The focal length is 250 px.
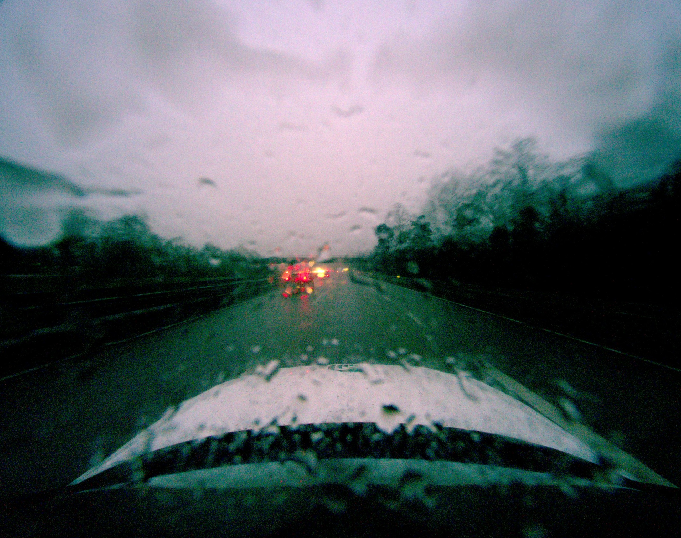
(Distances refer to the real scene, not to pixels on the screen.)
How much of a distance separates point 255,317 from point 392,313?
15.1 feet

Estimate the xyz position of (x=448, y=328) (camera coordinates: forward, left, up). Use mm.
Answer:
(6756, -2723, -1593)

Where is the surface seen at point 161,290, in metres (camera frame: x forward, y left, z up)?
(8.88, 6.39, -0.78)

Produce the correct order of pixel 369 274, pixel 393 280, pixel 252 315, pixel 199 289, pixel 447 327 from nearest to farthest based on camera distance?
pixel 447 327 < pixel 252 315 < pixel 199 289 < pixel 393 280 < pixel 369 274

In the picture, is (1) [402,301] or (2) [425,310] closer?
(2) [425,310]

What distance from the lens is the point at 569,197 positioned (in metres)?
30.3

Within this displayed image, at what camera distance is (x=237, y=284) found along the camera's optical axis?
15.4 metres

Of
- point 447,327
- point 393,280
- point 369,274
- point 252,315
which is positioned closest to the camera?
point 447,327

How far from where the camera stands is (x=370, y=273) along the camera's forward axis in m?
57.8

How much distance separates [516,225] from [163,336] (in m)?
36.2

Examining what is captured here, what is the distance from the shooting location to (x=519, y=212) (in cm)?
3099

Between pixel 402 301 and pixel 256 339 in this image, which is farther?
pixel 402 301

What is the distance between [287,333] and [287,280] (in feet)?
30.5

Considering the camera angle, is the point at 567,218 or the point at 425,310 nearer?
the point at 425,310

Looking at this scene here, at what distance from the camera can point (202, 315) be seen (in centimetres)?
914

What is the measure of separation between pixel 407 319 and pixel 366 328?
1756mm

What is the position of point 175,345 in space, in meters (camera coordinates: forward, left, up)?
(5.42, 3.61, -1.63)

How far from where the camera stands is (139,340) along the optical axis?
588 cm

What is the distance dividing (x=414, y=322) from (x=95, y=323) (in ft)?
30.0

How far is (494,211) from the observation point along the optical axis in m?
31.9

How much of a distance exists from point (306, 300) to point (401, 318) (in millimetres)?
8526

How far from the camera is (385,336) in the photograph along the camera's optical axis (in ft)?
19.4

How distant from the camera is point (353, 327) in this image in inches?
272
